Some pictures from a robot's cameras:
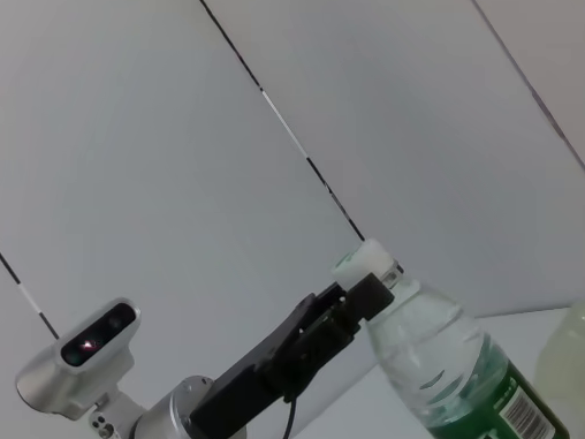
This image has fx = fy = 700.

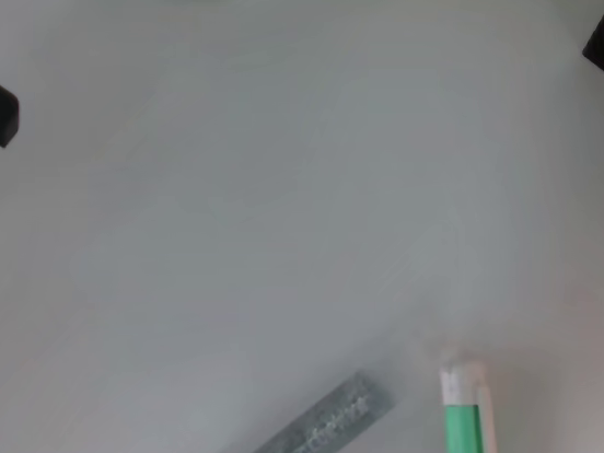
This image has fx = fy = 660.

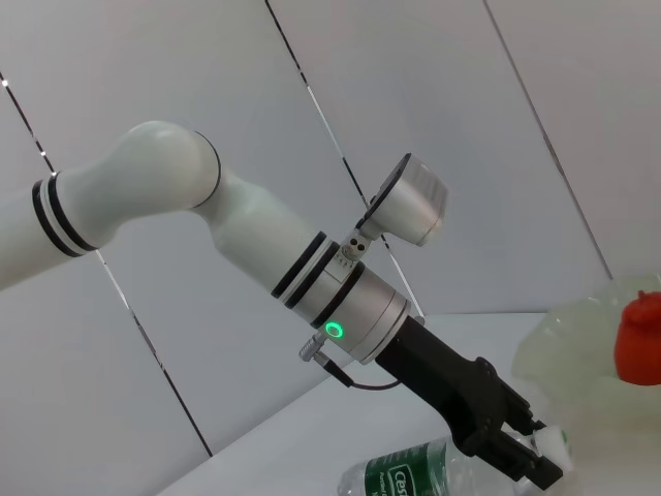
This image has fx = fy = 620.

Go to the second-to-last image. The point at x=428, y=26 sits 8.7 inches from the camera.
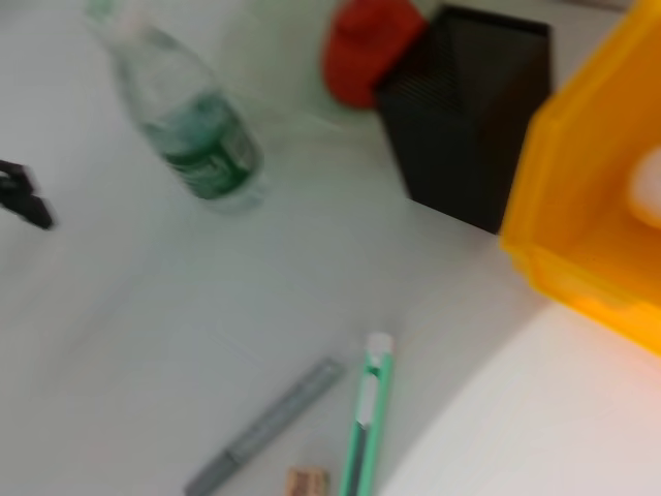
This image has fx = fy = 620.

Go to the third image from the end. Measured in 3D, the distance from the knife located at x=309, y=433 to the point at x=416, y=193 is 3.2 inches.
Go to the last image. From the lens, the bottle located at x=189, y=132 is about 15.7 inches away.
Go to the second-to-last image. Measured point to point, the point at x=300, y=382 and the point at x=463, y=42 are 21.9 inches apart.
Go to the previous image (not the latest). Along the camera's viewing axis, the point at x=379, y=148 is 36.5 inches out.
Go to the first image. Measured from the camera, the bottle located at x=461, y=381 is 15.1 inches away.
